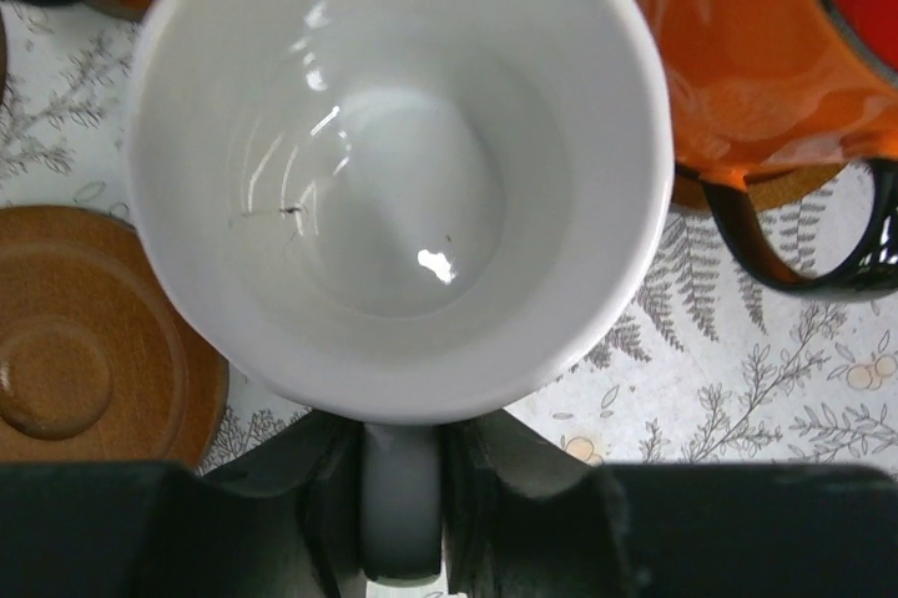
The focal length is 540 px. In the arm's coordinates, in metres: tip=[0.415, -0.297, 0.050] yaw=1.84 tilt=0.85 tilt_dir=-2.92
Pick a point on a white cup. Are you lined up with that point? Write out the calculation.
White cup: pixel (398, 155)
Where the gripper would land, going straight down: (406, 372)
Gap right in the image ≈ -0.003 m
Gap up in the image ≈ 0.053 m
Image right, in the arm's axes = (cos(yaw), sin(yaw)) = (cos(1.84), sin(1.84)) = (-0.266, 0.964)
Image up, in the arm's axes = (-sin(yaw), cos(yaw)) = (-0.964, -0.266)
Move = gap right × image right + gap up × image up = -0.003 × (-0.266, 0.964) + 0.053 × (-0.964, -0.266) = (-0.050, -0.017) m
Goal = tip + move = (0.415, -0.297) + (-0.050, -0.017) = (0.365, -0.314) m
Distance to move = √((-0.050)² + (-0.017)²) = 0.053 m
Lined up (within 0.02 m)? 0.053 ≥ 0.02, so no
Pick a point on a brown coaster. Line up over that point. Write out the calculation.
Brown coaster: pixel (49, 366)
Where the gripper would land, going straight down: (406, 372)
Gap right in the image ≈ -0.116 m
Gap up in the image ≈ -0.001 m
Image right, in the arm's axes = (cos(yaw), sin(yaw)) = (cos(1.84), sin(1.84)) = (-0.266, 0.964)
Image up, in the arm's axes = (-sin(yaw), cos(yaw)) = (-0.964, -0.266)
Move = gap right × image right + gap up × image up = -0.116 × (-0.266, 0.964) + (-0.001) × (-0.964, -0.266) = (0.032, -0.112) m
Goal = tip + move = (0.415, -0.297) + (0.032, -0.112) = (0.447, -0.409) m
Distance to move = √(0.032² + (-0.112)²) = 0.116 m
Lined up before moving (within 0.02 m)? 0.116 ≥ 0.02, so no
